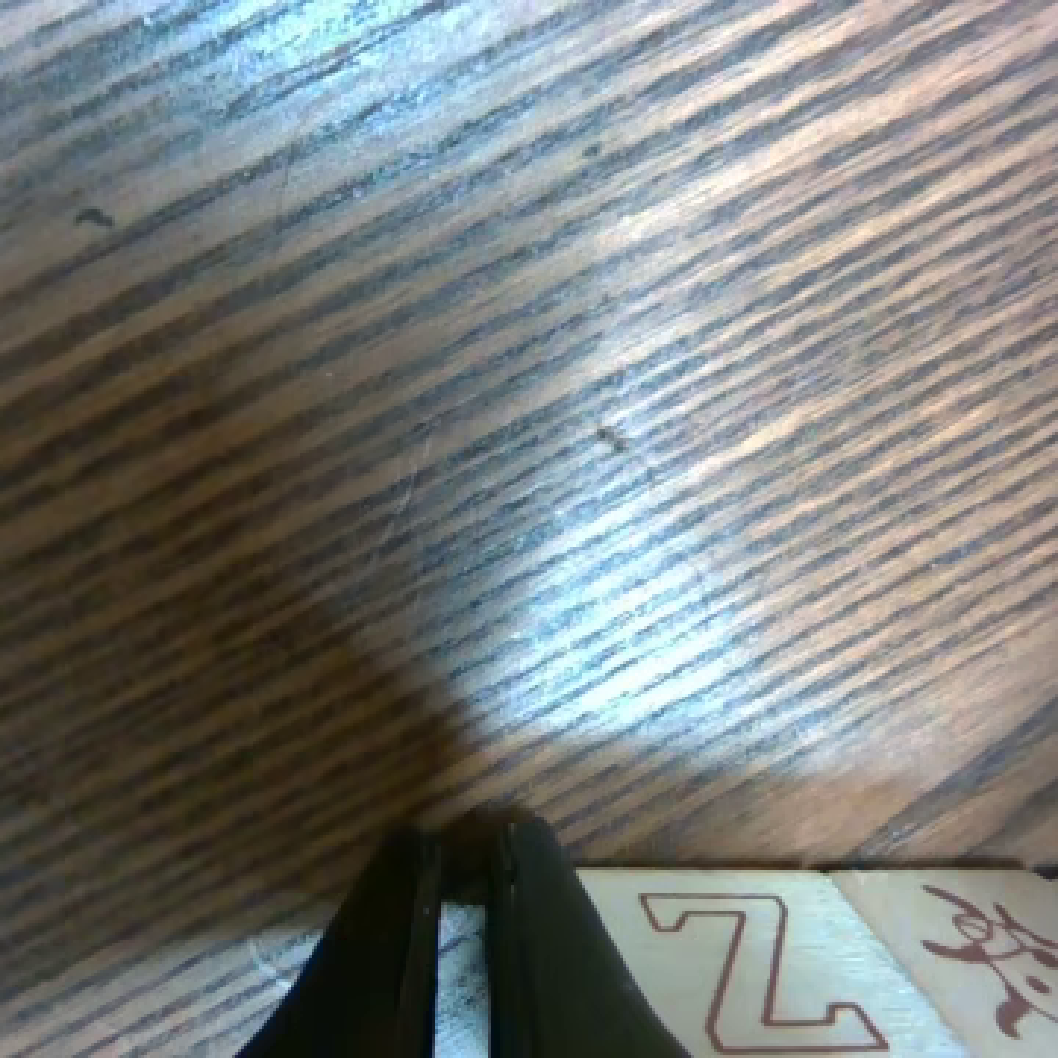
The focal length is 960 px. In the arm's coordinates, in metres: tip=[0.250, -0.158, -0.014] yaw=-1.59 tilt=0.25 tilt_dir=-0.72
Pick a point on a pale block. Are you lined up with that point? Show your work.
Pale block: at (765, 971)
Going straight down, the gripper lands at: (433, 864)
Error right in the picture ≈ 0.029 m
Error up in the picture ≈ -0.004 m
Picture right, in the arm's axes = (cos(yaw), sin(yaw)) = (cos(-1.59), sin(-1.59)) = (-0.019, -1.000)
Picture up, in the arm's axes = (-sin(yaw), cos(yaw)) = (1.000, -0.019)
Move = error right × picture right + error up × picture up = 0.029 × (-0.019, -1.000) + (-0.004) × (1.000, -0.019) = (-0.005, -0.029) m
New position = tip + move = (0.250, -0.158) + (-0.005, -0.029) = (0.245, -0.187) m
Length of the move = √((-0.005)² + (-0.029)²) = 0.029 m
Lined up (within 0.02 m)? 0.029 ≥ 0.02, so no
